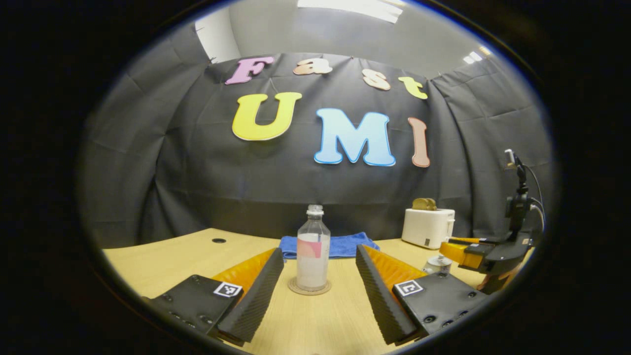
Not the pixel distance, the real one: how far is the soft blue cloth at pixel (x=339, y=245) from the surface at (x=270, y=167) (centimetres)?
Close to 44.5cm.
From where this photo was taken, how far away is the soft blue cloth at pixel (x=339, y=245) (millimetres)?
Its depth is about 541mm.
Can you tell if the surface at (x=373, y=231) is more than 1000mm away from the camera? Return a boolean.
false
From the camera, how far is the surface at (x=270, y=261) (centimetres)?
Roughly 10.8cm from the viewpoint.
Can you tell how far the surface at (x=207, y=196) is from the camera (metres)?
Roughly 0.610m.
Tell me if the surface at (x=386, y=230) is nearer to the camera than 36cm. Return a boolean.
false
